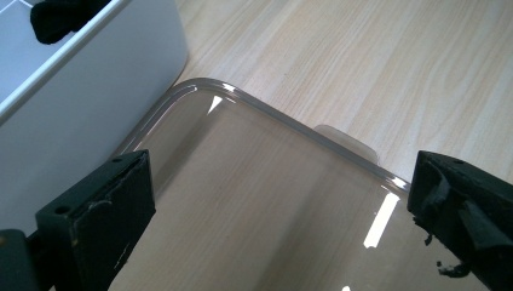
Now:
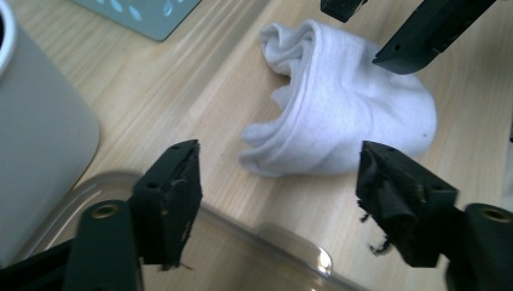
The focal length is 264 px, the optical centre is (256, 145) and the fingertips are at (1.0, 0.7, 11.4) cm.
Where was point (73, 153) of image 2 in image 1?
[166, 66]
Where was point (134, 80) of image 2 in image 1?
[213, 15]
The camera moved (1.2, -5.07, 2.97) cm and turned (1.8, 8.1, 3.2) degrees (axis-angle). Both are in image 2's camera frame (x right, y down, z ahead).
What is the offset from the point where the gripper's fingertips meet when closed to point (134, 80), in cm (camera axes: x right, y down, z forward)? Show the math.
In image 1: (213, 15)
Lens distortion: small
With the camera's turn undone = (213, 15) rotated by (-1.8, -8.1, -3.2) degrees = (167, 24)
Disparity in y = 24 - 80 = -56 px
Pixels from centre = 24 - 145 = -121 px
Depth = (focal length · move down - pixels from centre · move ahead) / disparity = (264 · (-5.07) - (-121) · 2.97) / (-56) = (-1338.48 - (-359.37)) / (-56) = -979.11 / (-56) = 17.5 cm
Right of the camera = (x - centre x) · depth / focal length = (134 - 256) · 17.5 / 264 = -8.1 cm
Down from the camera = (y - centre y) · depth / focal length = (80 - 145) · 17.5 / 264 = -4.3 cm
Offset = (right, down, depth) - fingertips = (-8.1, -4.3, 17.5) - (1.0, 0.7, 11.4) = (-9.1, -5.0, 6.1) cm
Is that point where the fingertips would close? no
